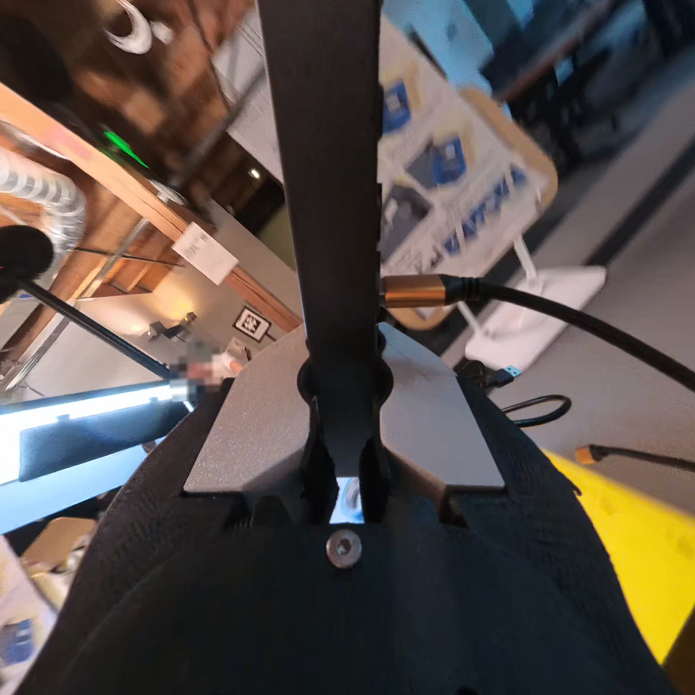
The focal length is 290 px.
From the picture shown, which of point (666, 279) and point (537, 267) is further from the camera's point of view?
point (537, 267)

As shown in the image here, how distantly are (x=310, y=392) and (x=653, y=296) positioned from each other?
0.52m

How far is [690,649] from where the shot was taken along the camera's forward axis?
0.535 ft

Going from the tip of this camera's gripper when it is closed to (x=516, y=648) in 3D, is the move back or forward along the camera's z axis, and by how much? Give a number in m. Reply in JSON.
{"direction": "back", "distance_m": 0.104}

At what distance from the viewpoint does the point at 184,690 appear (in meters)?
0.04

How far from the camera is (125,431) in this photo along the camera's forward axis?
17.95 inches

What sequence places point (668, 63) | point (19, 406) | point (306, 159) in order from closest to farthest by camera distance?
point (306, 159) < point (19, 406) < point (668, 63)

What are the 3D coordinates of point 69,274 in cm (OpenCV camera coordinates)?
(-362.8, -94.7, 380.3)

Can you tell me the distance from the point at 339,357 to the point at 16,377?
5.52m

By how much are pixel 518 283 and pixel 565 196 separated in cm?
203.6

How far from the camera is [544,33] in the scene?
3.42 m

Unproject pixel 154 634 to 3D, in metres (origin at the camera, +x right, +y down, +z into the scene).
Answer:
(-0.027, 0.040, 0.041)

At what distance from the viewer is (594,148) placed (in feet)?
7.08

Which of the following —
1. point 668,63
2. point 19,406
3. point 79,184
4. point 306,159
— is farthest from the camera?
point 79,184

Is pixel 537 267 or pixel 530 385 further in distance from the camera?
pixel 537 267

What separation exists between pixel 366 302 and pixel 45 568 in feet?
12.79

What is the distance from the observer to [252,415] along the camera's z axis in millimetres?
80

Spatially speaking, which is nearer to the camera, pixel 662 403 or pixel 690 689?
pixel 690 689

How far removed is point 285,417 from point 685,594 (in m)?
0.27

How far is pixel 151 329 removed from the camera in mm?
4802

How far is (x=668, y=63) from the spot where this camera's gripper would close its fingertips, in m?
3.68

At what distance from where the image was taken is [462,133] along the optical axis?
1.482 feet

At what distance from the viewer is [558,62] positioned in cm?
230.2

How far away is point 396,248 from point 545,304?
0.38 meters

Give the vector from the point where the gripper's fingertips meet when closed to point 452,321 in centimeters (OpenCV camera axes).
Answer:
(30.1, -6.4, 69.2)

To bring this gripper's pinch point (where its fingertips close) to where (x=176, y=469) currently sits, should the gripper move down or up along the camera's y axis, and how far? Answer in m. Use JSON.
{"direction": "down", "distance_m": 0.037}

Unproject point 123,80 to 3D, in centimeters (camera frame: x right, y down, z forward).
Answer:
(-220.3, -263.1, 287.4)
